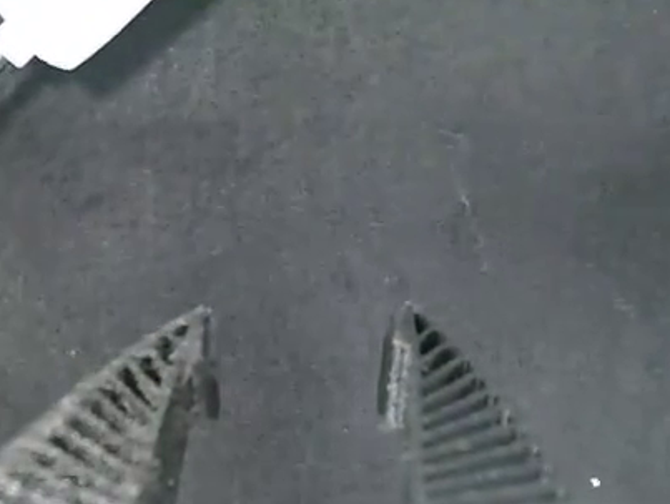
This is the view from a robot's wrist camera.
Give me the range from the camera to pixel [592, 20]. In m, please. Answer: I'd estimate 0.206 meters.
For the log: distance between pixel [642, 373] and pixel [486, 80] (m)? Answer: That's roughly 0.087 meters.
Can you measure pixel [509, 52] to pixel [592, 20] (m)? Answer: Around 0.023 meters, point to point.
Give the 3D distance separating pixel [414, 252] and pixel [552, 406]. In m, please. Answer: Around 0.054 meters.
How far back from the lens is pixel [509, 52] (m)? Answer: About 0.207 meters from the camera.
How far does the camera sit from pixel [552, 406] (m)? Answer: The camera is 0.208 meters from pixel [552, 406].
